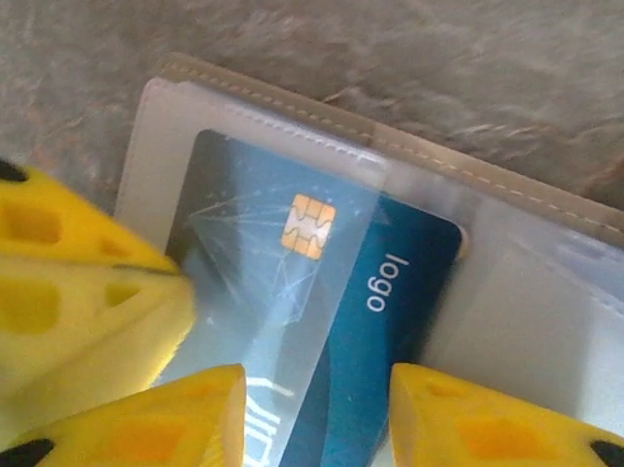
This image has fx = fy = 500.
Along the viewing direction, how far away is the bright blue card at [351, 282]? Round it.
0.09 meters.
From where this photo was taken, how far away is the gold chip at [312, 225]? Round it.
0.10 meters.
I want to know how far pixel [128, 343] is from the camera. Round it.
0.08 meters.
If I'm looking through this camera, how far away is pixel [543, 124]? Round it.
0.08 meters.
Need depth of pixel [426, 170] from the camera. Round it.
0.09 meters.
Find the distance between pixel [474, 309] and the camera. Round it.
0.09 meters.
